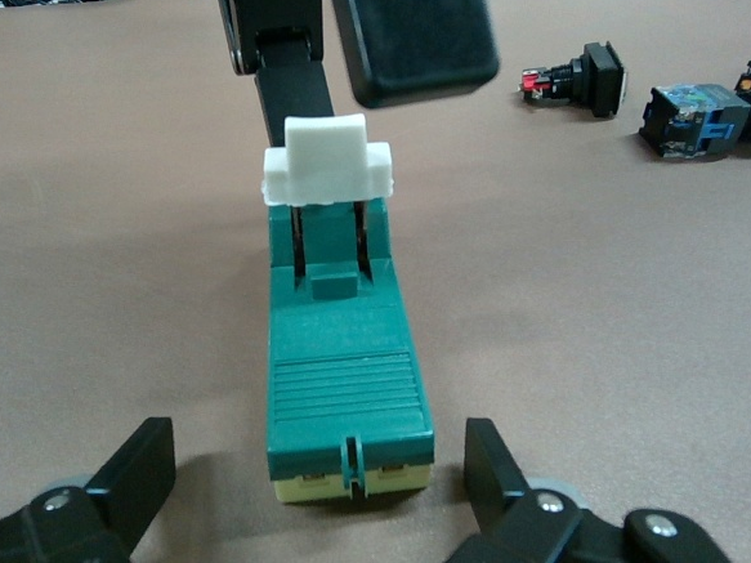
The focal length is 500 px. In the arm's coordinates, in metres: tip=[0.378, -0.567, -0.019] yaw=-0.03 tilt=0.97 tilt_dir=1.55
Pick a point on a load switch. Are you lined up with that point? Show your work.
Load switch: pixel (344, 376)
Spot straight below the gripper: (319, 448)
Offset right in the picture ≈ 0.009 m
Offset up in the picture ≈ 0.000 m
Picture right, in the arm's axes = (cos(yaw), sin(yaw)) = (cos(-0.03), sin(-0.03)) = (1.000, -0.030)
Picture up, in the arm's axes = (-sin(yaw), cos(yaw)) = (0.030, 1.000)
Move = offset right * picture right + offset up * picture up = 0.009 * (1.000, -0.030) + 0.000 * (0.030, 1.000) = (0.009, 0.000) m
Target = tip + move = (0.378, -0.567) + (0.009, 0.000) = (0.387, -0.567) m
Distance to move = sqrt(0.009^2 + 0.000^2) = 0.009 m
Lined up (within 0.02 m)? 0.009 < 0.02, so yes
